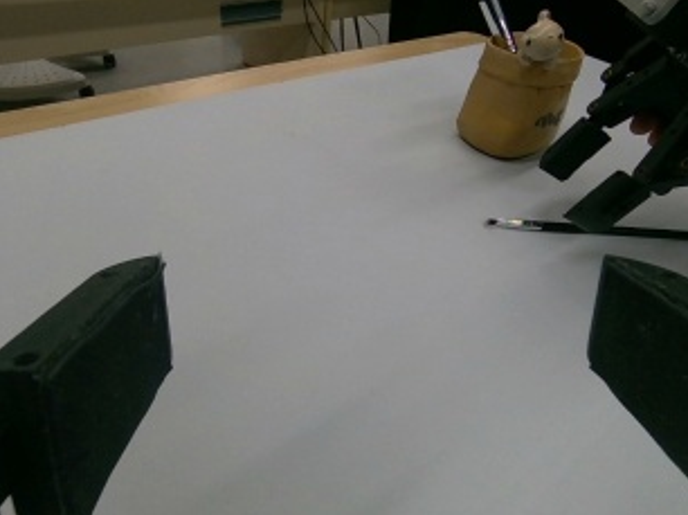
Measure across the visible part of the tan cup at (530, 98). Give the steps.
Real size ≈ 7.1 cm
Edges: (473, 78), (562, 110)
Apparent size = √((562 − 473)² + (110 − 78)²) = 95 px
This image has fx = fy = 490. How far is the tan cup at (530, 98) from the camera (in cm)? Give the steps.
Distance = focal length × real size / apparent size = 490 × 7.1 / 95 = 36.6 cm
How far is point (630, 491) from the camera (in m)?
0.189
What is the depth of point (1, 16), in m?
1.166
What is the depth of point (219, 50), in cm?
227.2
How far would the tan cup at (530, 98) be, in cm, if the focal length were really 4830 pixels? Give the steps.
Distance = focal length × real size / apparent size = 4830 × 7.1 / 95 = 361.0 cm
